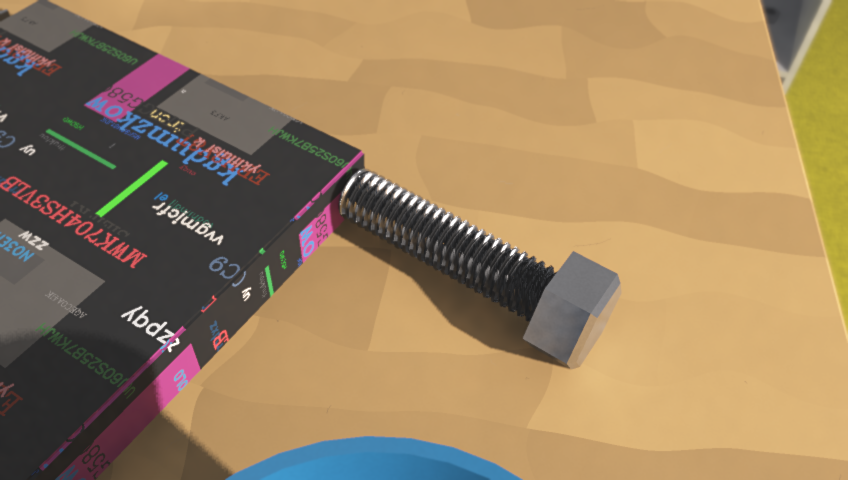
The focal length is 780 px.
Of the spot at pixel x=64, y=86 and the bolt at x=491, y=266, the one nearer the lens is the bolt at x=491, y=266.
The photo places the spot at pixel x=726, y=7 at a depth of 38.5 cm.
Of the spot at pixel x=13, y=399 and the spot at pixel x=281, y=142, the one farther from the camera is the spot at pixel x=281, y=142.
